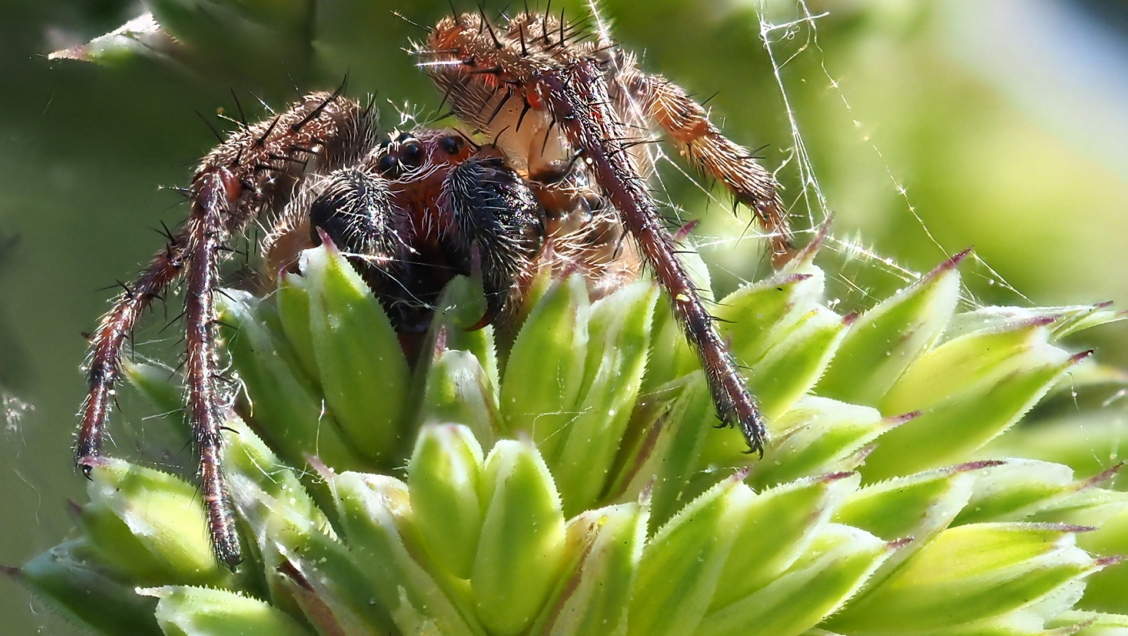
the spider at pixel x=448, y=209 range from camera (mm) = 17
